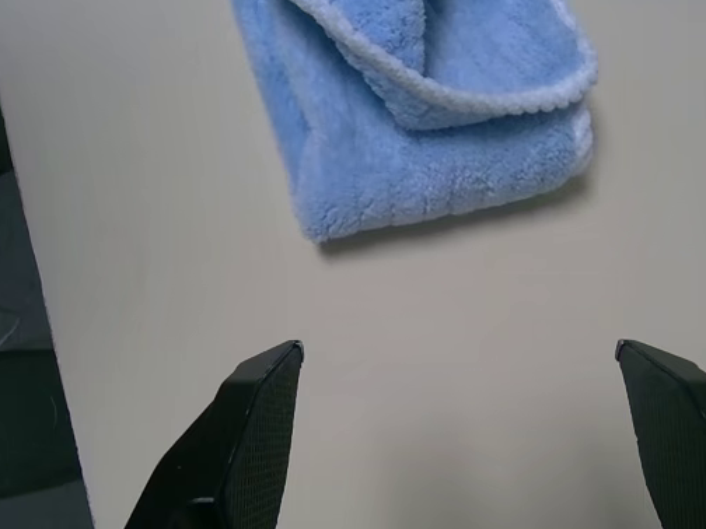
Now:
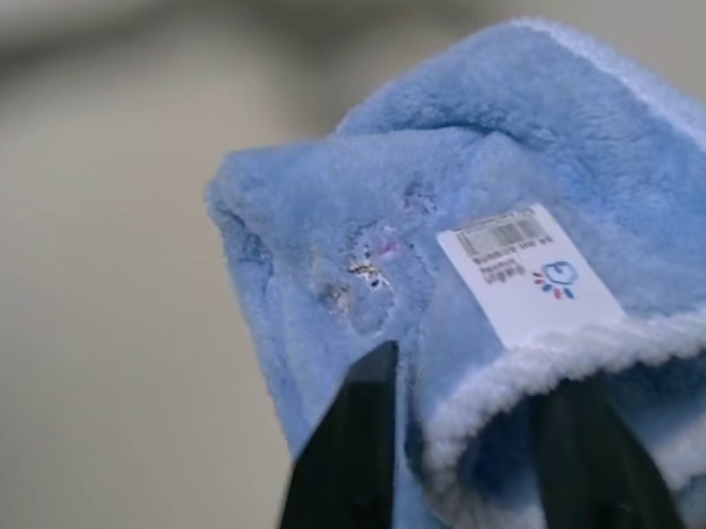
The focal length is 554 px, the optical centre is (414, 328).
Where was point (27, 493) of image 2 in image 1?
[67, 107]
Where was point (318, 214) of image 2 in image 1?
out of view
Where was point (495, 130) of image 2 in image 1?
out of view
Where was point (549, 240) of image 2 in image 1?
out of view
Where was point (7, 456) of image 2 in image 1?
[47, 76]
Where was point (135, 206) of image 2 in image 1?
out of view
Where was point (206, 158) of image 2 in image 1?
out of view
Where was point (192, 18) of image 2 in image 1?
out of view
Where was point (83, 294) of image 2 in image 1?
out of view
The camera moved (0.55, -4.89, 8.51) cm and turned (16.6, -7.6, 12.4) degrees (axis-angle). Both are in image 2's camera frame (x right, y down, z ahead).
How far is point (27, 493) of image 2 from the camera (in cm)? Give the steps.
In image 1: (67, 107)
Lens distortion: small
With the camera's turn undone = (67, 107) rotated by (-16.6, 7.6, -12.4) degrees = (158, 347)
Parallax in y = 347 − 493 = -146 px
Pixels from centre = 347 − 328 = 19 px
Depth = (focal length × move down − pixels from centre × move ahead) ÷ parallax = (554 × (-4.89) − 19 × 8.51) ÷ (-146) = (-2709.06 − 161.69) ÷ (-146) = -2870.75 ÷ (-146) = 19.7 cm
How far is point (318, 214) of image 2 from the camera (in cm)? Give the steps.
In image 1: out of view, so can't triangulate
Depth ≈ 15.9 cm
